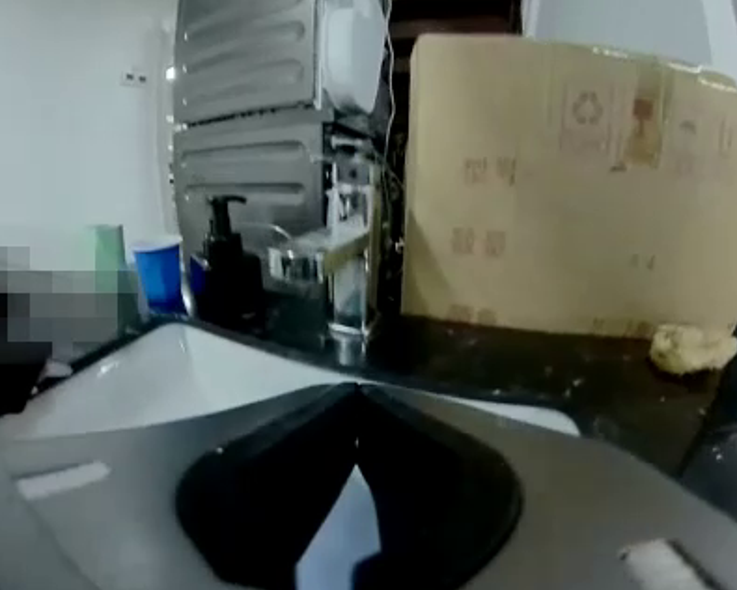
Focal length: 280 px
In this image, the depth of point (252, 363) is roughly 0.301 metres.
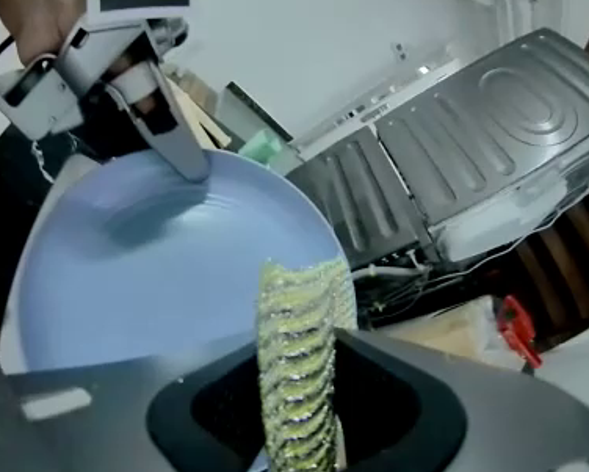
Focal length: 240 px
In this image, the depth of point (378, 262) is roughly 0.649 metres.
